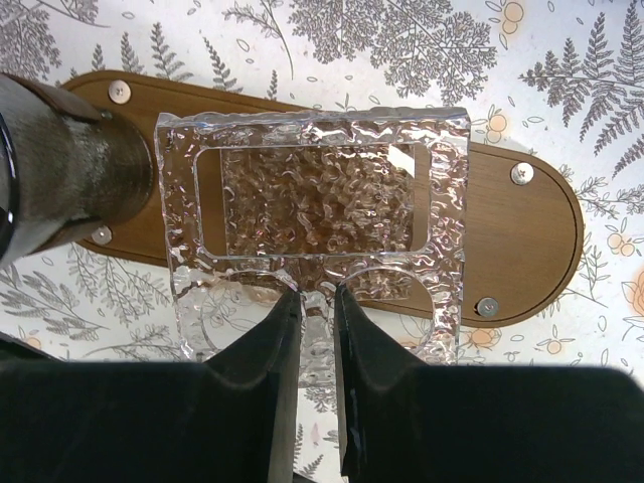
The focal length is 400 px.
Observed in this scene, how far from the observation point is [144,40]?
0.226 meters

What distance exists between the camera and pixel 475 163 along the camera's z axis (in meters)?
0.209

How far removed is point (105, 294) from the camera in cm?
25.7

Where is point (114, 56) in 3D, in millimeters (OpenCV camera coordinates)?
(-121, -110, 228)

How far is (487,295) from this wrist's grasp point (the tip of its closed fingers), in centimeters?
12.1

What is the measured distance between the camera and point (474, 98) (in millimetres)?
228

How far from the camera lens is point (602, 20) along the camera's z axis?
21.9cm

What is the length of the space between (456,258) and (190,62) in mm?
190

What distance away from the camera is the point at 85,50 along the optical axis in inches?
8.96

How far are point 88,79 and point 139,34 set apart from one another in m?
0.044

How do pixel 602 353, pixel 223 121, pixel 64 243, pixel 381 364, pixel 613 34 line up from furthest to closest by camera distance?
pixel 602 353, pixel 613 34, pixel 64 243, pixel 223 121, pixel 381 364

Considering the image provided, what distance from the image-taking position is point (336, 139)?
125 mm

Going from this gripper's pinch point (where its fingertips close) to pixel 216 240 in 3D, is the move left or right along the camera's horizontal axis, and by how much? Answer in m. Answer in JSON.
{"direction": "left", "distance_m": 0.034}

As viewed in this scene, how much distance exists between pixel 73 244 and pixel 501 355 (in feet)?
0.943

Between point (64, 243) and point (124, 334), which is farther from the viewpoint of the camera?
point (124, 334)

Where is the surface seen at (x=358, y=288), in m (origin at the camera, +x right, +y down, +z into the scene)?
(0.013, 0.015, 0.138)

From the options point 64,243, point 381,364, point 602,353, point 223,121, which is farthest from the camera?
point 602,353

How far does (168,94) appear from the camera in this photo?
20.6cm

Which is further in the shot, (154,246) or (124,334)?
(124,334)

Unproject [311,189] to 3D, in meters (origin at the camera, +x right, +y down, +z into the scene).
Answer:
(-0.004, -0.019, 0.131)

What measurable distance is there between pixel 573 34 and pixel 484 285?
0.150 metres

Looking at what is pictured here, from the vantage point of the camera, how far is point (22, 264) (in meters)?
0.254

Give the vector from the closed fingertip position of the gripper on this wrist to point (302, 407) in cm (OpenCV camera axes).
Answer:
(-1.2, 9.1, 12.1)

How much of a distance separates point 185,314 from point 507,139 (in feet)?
0.666

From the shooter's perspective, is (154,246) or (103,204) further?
(154,246)

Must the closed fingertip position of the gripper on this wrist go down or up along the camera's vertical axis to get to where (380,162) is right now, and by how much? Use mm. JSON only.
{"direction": "up", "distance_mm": 46}

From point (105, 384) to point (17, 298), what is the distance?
11.47 inches
